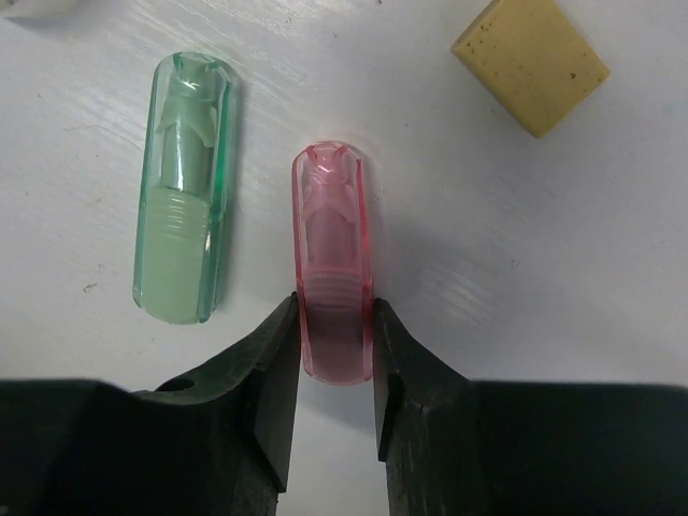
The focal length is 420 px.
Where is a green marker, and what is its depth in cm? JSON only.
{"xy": [184, 237], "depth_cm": 12.7}
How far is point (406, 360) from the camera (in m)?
0.089
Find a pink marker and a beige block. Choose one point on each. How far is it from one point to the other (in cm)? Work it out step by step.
Pink marker: pixel (335, 258), depth ≈ 12.7 cm
Beige block: pixel (529, 61), depth ≈ 9.9 cm
Gap in the image plane ≈ 6.7 cm
Depth gap = 12.7 - 9.9 = 2.8 cm
Distance = √(gap in the image plane² + depth gap²) = √(6.7² + 2.8²) = 7.3 cm
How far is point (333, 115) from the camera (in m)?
0.118
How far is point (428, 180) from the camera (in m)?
0.126
